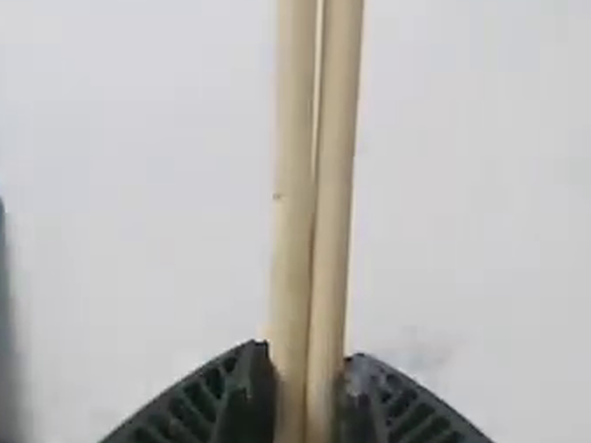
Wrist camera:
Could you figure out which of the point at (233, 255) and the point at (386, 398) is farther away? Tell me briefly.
The point at (233, 255), it's more distant.
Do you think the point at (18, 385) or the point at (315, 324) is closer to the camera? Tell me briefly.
Going with the point at (315, 324).
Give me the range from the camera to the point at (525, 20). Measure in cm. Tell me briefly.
Roughly 31.9 centimeters.
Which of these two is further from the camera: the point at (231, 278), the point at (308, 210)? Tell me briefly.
I think the point at (231, 278).
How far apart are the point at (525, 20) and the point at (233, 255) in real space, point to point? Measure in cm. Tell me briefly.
19.4 centimeters or so.
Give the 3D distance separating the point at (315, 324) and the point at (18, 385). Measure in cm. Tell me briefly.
Approximately 45.6 centimeters.
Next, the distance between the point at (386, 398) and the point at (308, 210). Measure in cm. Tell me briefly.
They're about 3.0 centimeters apart.
